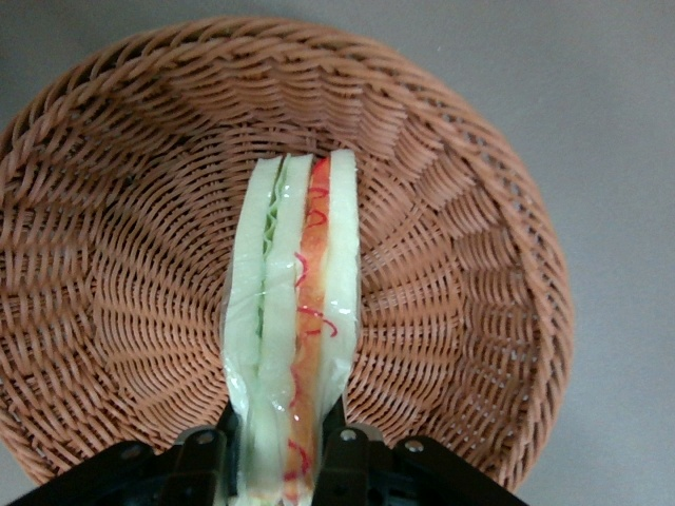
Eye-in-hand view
1. From this vantage point, how far off is the sandwich near x=295, y=327?
0.145 metres
2. What distance separates the basket near x=127, y=211 from the camera?
0.221 metres
3. In this picture, how far from the camera is the spot at x=609, y=489?
0.262 metres
4. Range to the spot at x=42, y=475?
0.221 metres
